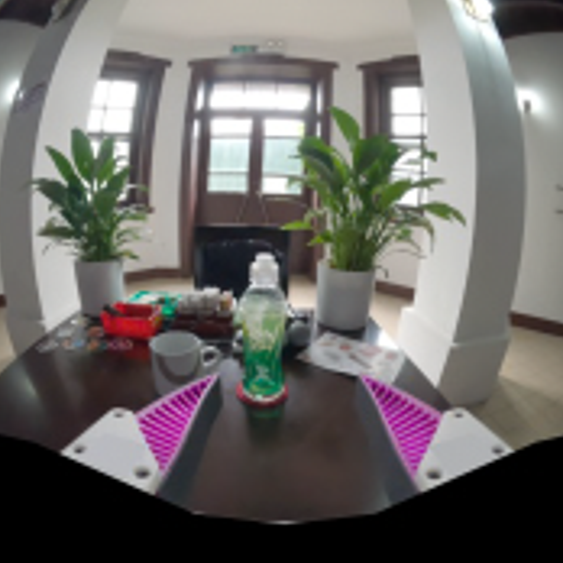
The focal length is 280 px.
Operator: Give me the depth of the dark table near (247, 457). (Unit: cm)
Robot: 31.6cm.
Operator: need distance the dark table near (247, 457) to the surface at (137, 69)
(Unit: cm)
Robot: 398.0cm.
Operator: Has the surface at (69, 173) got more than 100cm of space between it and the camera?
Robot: No.
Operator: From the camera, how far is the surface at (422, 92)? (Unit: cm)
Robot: 243.6cm.
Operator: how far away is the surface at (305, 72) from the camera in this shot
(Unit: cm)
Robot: 284.5cm.
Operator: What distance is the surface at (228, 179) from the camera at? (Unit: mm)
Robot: 3430mm.
